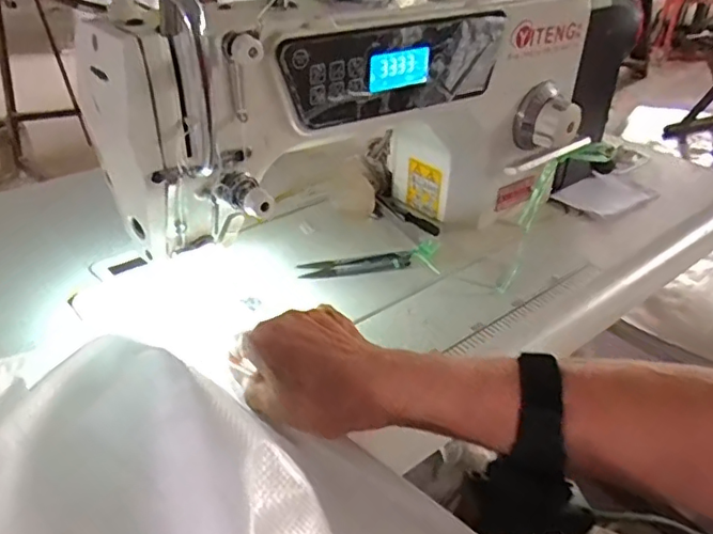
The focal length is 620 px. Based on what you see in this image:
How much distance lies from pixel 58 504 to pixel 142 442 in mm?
47

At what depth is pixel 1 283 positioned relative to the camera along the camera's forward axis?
546mm

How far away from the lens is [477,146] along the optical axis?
560 mm

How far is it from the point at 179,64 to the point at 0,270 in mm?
327

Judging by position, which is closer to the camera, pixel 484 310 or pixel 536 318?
pixel 484 310

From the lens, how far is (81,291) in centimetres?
51.5

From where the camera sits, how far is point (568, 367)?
13.23 inches

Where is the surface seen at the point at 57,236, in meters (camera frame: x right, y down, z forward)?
(-0.282, -0.029, 0.577)

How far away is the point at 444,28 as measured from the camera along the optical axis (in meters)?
0.46

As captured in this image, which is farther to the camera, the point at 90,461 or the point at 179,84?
the point at 179,84

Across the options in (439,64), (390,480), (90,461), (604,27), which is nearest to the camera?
(90,461)

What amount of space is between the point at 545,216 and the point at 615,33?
188 mm

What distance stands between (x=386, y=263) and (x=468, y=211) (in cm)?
10.6

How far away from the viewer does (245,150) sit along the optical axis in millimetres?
402

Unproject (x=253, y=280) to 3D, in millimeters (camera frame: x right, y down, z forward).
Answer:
(-88, 11, 527)

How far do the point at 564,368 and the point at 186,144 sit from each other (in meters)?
0.26

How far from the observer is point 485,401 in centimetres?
33.0

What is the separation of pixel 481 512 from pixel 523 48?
37.6 cm

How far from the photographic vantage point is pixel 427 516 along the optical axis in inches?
12.58

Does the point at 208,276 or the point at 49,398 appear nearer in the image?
the point at 49,398

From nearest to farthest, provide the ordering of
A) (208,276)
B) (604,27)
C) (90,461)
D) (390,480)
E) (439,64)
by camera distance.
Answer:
(90,461) → (390,480) → (439,64) → (208,276) → (604,27)

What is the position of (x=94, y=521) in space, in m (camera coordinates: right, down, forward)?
(-0.123, 0.120, 0.288)

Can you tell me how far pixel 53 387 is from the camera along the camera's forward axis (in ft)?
1.11
